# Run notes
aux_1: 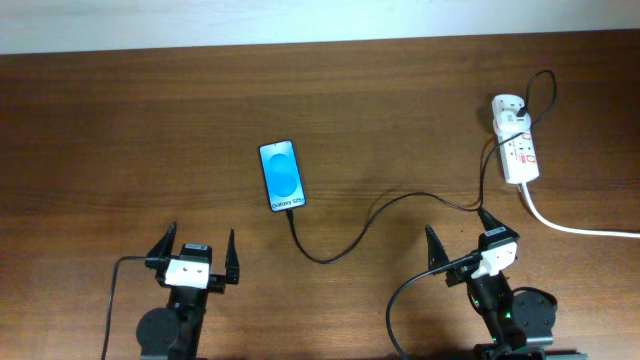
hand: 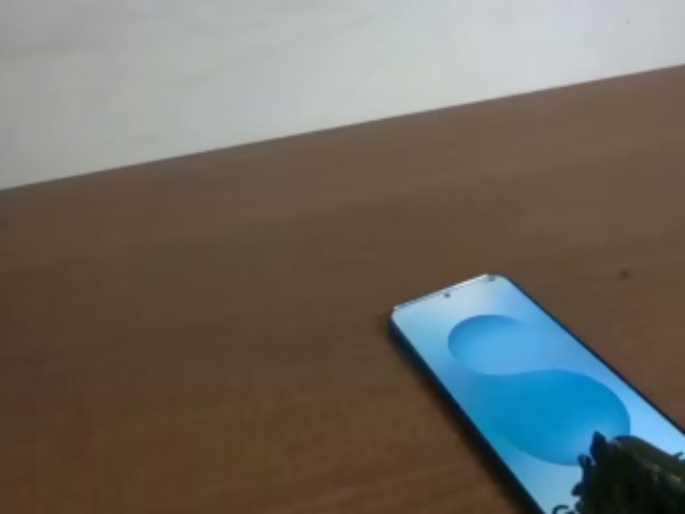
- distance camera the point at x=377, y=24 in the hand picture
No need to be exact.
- 0.59 m from the camera.
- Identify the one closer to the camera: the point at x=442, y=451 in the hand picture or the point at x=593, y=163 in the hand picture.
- The closer one is the point at x=442, y=451 in the hand picture.
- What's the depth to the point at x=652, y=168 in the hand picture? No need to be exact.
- Depth: 0.51 m.
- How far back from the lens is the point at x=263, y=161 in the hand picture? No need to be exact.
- Close to 0.59 m.
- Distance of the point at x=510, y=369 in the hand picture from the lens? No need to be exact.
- Somewhere near 0.34 m.
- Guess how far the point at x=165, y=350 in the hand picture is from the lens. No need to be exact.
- Somewhere near 0.39 m.
